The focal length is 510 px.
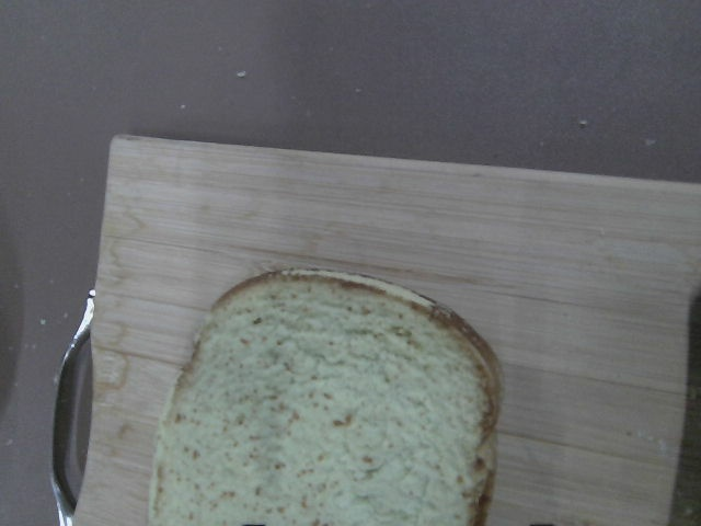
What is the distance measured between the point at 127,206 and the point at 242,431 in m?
0.10

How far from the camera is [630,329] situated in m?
0.16

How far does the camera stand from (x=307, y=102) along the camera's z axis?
202 mm

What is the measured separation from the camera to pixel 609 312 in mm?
161

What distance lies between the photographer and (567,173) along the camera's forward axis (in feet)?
0.54

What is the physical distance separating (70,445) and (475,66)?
235 mm

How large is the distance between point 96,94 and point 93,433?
0.15m

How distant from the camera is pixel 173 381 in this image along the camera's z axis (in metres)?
0.20

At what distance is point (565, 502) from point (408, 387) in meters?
0.07

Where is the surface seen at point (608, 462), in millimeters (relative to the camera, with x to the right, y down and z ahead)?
(82, 65, 162)

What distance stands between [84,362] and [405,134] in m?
0.17

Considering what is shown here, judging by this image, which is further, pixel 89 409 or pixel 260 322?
pixel 89 409

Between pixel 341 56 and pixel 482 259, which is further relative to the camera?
pixel 341 56

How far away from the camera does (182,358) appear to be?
196mm

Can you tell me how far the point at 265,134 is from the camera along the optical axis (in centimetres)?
20.6

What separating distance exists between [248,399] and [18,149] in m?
0.17

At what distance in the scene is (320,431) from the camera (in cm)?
16.2

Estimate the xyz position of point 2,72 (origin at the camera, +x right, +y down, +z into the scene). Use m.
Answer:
(-0.165, -0.089, 0.238)

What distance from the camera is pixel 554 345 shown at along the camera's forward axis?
0.17 metres

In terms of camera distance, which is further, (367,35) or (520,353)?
(367,35)

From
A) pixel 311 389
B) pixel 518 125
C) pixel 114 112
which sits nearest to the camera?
pixel 311 389

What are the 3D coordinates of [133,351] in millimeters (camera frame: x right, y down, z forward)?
(-87, 36, 201)

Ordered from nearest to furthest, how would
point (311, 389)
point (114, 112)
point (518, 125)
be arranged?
point (311, 389), point (518, 125), point (114, 112)
